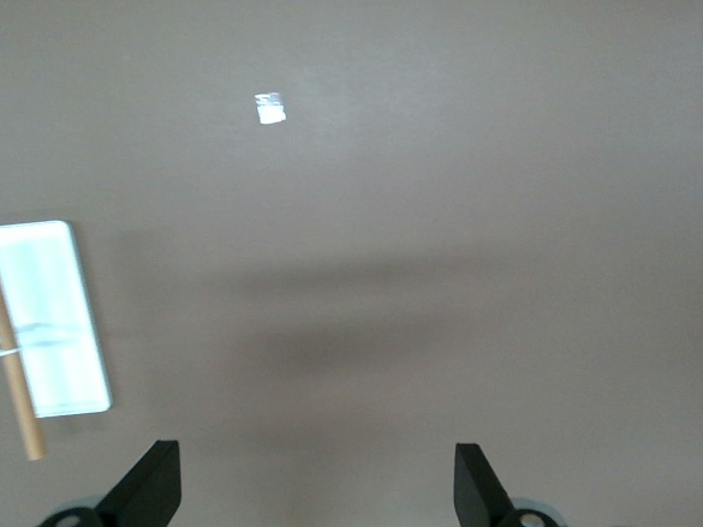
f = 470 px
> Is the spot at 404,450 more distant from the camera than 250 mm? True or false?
true
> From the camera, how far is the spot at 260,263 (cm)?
55.1 cm
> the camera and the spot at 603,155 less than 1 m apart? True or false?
true
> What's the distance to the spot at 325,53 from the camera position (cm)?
51.0 cm
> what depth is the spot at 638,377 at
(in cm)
59.1 cm
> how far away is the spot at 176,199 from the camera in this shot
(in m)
0.535 m
